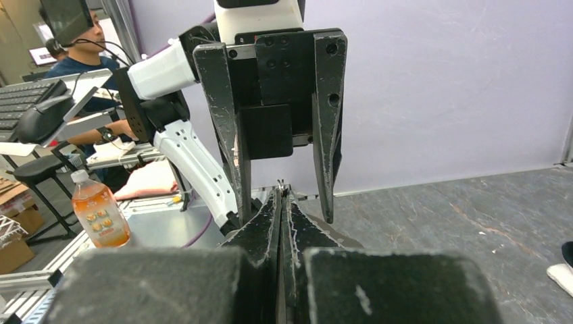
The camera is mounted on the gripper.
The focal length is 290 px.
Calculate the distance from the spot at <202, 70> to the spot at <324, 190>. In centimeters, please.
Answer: Approximately 11.0 cm.
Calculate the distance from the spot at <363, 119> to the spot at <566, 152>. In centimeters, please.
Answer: Approximately 51.3 cm.
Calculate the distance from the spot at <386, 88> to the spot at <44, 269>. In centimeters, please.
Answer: Approximately 90.3 cm.
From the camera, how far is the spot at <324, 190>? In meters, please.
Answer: Approximately 0.189 m.
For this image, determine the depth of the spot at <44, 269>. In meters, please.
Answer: Approximately 0.668 m.
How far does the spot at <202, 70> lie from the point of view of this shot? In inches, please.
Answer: Approximately 7.4 in.
